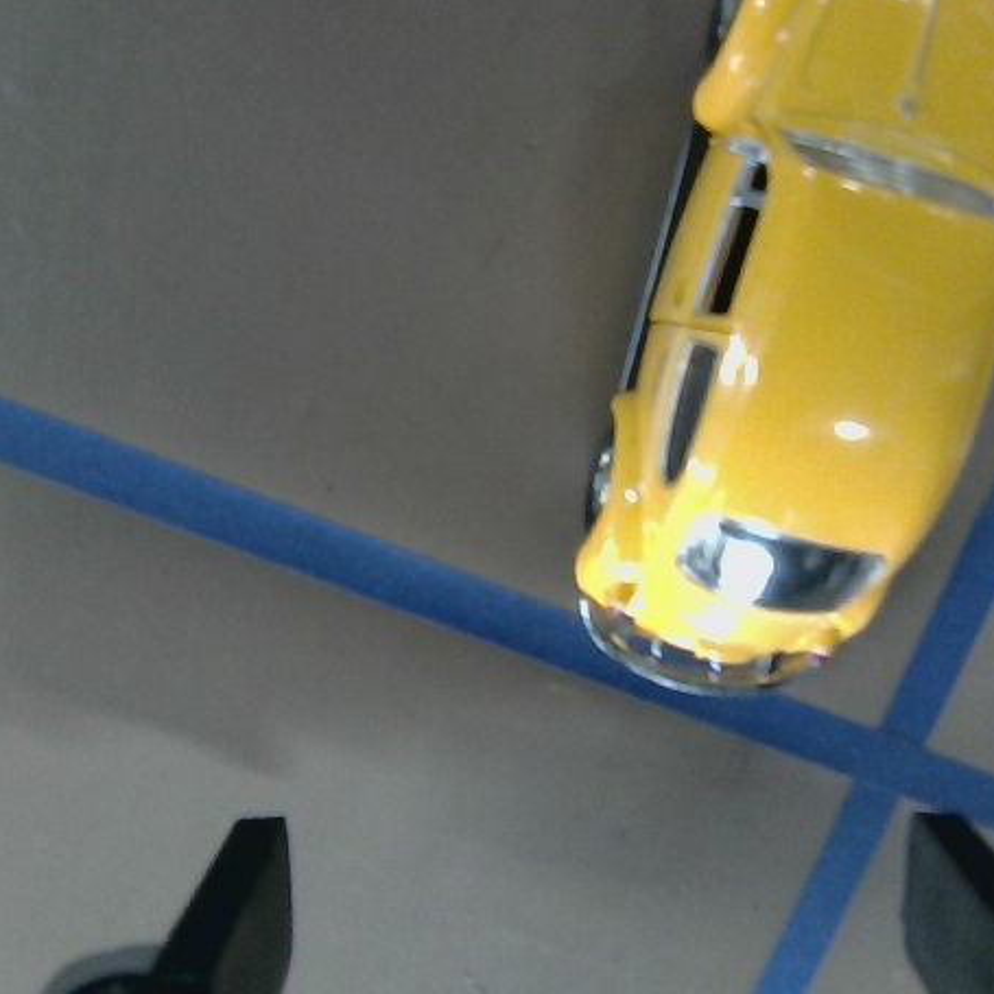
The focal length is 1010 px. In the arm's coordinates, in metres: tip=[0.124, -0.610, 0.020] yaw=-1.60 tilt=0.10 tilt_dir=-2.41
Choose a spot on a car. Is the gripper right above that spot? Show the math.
Car: pixel (829, 300)
Going straight down, the gripper lands at: (584, 765)
Offset right in the picture ≈ 0.026 m
Offset up in the picture ≈ 0.084 m
Picture right, in the arm's axes = (cos(yaw), sin(yaw)) = (cos(-1.60), sin(-1.60)) = (-0.029, -1.000)
Picture up, in the arm's axes = (-sin(yaw), cos(yaw)) = (1.000, -0.029)
Move = offset right · picture right + offset up · picture up = 0.026 · (-0.029, -1.000) + 0.084 · (1.000, -0.029) = (0.083, -0.028) m
New position = tip + move = (0.124, -0.610) + (0.083, -0.028) = (0.207, -0.638) m
Length of the move = √(0.083² + (-0.028)²) = 0.088 m
Lined up (within 0.02 m)? 0.088 ≥ 0.02, so no
